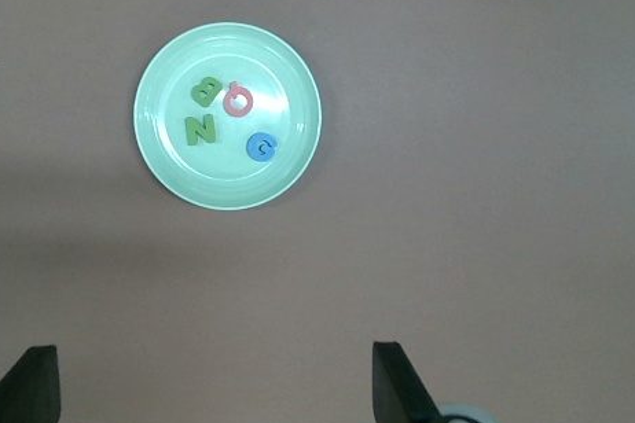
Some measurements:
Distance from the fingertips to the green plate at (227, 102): 43.3 centimetres.
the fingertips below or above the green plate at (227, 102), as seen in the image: Below.
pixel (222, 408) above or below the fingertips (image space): Below.
